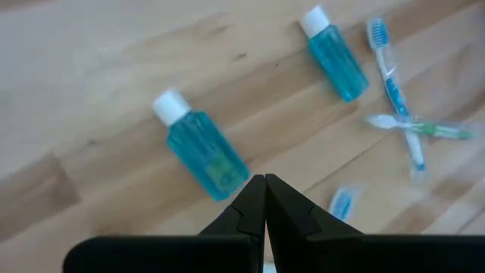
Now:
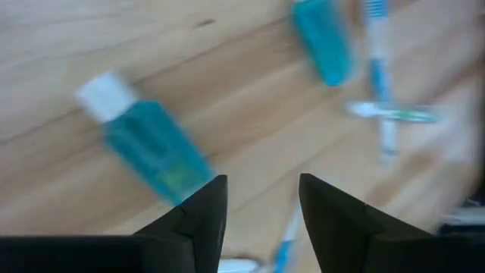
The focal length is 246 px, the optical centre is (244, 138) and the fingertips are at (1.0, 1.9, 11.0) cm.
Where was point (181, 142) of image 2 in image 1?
[224, 145]
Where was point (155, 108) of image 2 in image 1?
[204, 116]
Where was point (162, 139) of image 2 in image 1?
[209, 140]
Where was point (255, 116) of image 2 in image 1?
[284, 128]
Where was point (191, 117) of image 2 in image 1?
[231, 128]
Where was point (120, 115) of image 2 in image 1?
[179, 120]
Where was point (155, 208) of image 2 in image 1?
[203, 203]
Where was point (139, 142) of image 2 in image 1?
[193, 143]
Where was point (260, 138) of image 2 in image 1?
[289, 147]
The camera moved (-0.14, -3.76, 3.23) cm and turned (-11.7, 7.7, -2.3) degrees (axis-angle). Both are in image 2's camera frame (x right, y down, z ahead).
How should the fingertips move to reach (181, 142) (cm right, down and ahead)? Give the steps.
Same point in image 1: (224, 145)
Lens distortion: small
Corrected for the turn = (224, 145) rotated by (11.7, -7.7, 2.3) degrees = (190, 92)
Parallax in y = 92 − 142 = -50 px
Pixels from centre = 92 − 138 = -46 px
Depth = (focal length × move down − pixels from centre × move ahead) / parallax = (246 × (-3.76) − (-46) × 3.23) / (-50) = (-924.96 − (-148.58)) / (-50) = -776.38 / (-50) = 15.5 cm
Right of the camera = (x − centre x) × depth / focal length = (181 − 244) × 15.5 / 246 = -4.0 cm
Down from the camera = (y − centre y) × depth / focal length = (142 − 138) × 15.5 / 246 = 0.3 cm
From the fingertips = (right, down, depth) − fingertips = (-4.0, 0.3, 15.5) − (1.0, 1.9, 11.0) = (-5.0, -1.6, 4.5) cm
Between the fingers? no
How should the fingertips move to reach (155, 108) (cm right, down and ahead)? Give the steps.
Same point in image 1: (204, 116)
Lens distortion: small
Corrected for the turn = (204, 116) rotated by (11.7, -7.7, 2.3) degrees = (169, 60)
Parallax in y = 60 − 108 = -48 px
Pixels from centre = 60 − 138 = -78 px
Depth = (focal length × move down − pixels from centre × move ahead) / parallax = (246 × (-3.76) − (-78) × 3.23) / (-48) = (-924.96 − (-251.94)) / (-48) = -673.02 / (-48) = 14.0 cm
Right of the camera = (x − centre x) × depth / focal length = (155 − 244) × 14.0 / 246 = -5.1 cm
Down from the camera = (y − centre y) × depth / focal length = (108 − 138) × 14.0 / 246 = -1.7 cm
From the fingertips = (right, down, depth) − fingertips = (-5.1, -1.7, 14.0) − (1.0, 1.9, 11.0) = (-6.1, -3.6, 3.0) cm
Between the fingers? no
